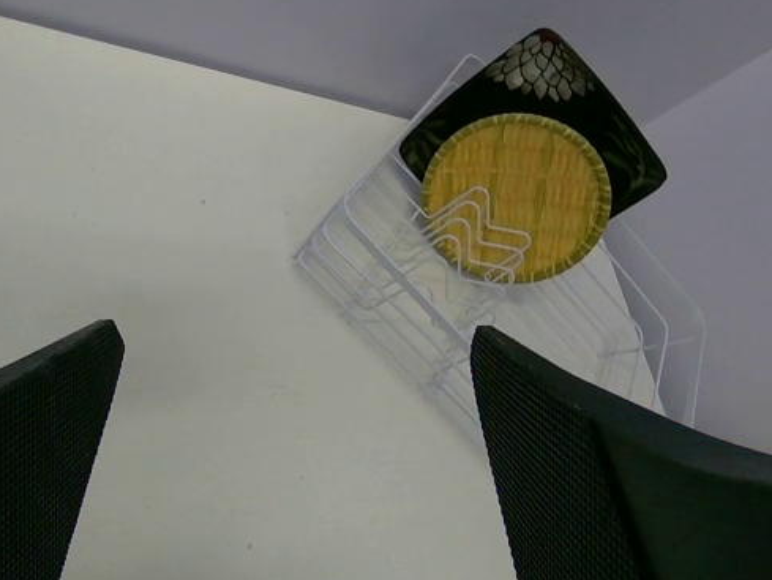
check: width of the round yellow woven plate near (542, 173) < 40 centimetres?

yep

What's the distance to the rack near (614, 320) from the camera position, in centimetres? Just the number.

79.7

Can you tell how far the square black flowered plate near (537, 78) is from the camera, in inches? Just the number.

22.1

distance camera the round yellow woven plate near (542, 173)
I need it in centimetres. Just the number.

58.8

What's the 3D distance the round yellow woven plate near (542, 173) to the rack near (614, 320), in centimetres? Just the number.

31.5

